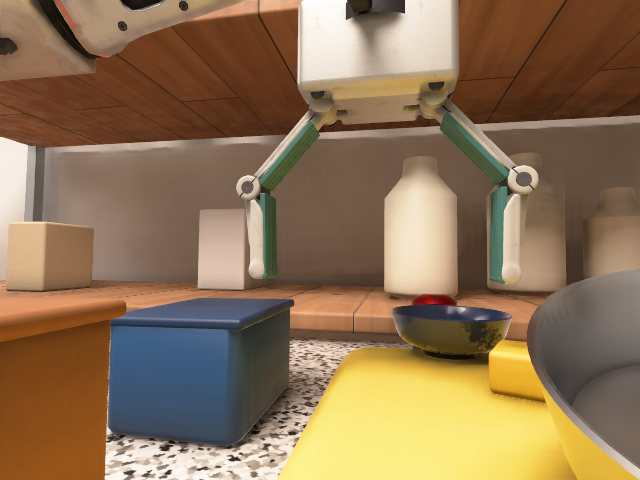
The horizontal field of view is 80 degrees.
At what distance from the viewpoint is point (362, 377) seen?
10.32 inches

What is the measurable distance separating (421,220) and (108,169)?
1.054 meters

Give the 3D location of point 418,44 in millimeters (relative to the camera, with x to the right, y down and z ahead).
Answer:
(58, -115, 226)

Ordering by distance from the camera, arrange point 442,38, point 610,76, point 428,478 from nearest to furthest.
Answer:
1. point 428,478
2. point 442,38
3. point 610,76

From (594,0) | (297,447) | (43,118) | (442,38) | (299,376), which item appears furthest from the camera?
(43,118)

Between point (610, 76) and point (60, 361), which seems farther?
point (610, 76)

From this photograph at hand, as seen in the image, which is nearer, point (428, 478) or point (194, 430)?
point (428, 478)

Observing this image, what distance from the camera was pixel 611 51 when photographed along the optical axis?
2.102 ft

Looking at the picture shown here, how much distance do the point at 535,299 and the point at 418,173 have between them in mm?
322

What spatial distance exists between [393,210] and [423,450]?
0.553 meters

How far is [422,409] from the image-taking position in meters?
0.207

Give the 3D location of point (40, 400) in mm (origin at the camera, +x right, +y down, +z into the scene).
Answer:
(-79, 46, 109)

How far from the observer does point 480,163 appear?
245 mm

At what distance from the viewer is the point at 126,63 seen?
69.7cm

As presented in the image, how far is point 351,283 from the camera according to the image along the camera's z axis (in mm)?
1070

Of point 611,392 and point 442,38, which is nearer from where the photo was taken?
point 611,392

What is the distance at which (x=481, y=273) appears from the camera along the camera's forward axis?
100.6 centimetres

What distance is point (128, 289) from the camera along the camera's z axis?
2.772 ft

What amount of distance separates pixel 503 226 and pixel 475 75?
61.4 centimetres

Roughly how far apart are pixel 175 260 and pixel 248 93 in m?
0.595

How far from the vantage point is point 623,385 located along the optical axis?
0.145m

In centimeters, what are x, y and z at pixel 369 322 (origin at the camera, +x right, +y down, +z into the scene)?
(6.5, 10.8, 50.2)

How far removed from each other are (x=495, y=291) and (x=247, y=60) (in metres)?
0.726
